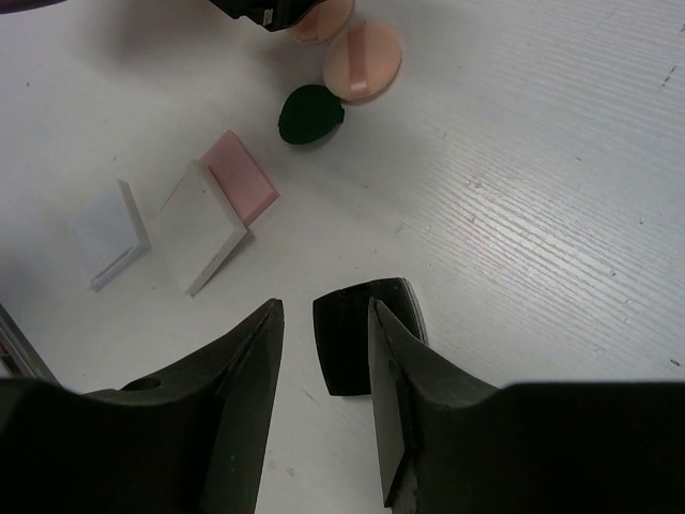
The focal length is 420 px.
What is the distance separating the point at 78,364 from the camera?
38.3 centimetres

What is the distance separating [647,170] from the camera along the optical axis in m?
0.228

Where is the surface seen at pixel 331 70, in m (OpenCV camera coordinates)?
(-0.009, -0.144, 0.311)

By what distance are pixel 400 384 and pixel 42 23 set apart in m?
0.636

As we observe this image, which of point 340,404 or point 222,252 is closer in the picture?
point 340,404

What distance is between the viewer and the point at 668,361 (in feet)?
0.694

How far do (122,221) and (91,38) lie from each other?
0.770 ft

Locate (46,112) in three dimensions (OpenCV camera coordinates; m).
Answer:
(-0.332, -0.168, 0.464)

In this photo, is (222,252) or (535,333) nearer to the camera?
(535,333)

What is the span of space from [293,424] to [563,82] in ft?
0.917

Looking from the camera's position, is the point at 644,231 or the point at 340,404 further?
the point at 340,404

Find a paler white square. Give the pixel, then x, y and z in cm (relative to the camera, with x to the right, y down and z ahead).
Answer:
(107, 230), at (-21.4, -3.0, 37.8)

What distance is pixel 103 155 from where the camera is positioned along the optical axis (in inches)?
16.26

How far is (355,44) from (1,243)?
1.453 ft

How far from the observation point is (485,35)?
0.275 meters

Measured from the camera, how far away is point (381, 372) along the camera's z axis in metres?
0.102

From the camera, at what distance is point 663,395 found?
0.109 ft

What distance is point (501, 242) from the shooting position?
0.828 feet
